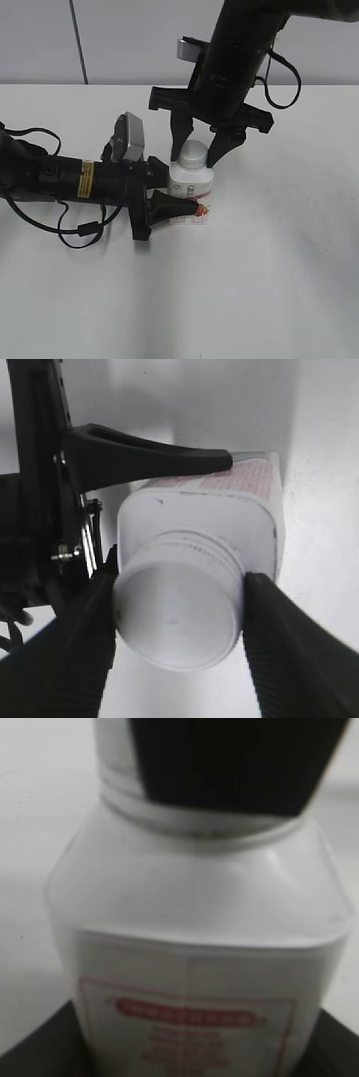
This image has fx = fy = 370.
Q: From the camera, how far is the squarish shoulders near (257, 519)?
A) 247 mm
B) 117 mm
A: B)
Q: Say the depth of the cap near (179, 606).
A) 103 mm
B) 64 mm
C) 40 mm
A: A)
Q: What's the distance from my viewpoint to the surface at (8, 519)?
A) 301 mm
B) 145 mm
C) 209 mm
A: B)
